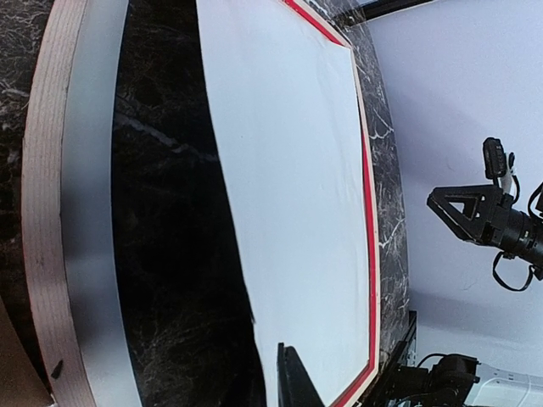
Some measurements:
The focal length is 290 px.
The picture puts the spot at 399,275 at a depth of 472mm.
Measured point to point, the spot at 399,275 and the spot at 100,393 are 490mm apart.
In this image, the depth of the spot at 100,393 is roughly 98mm.
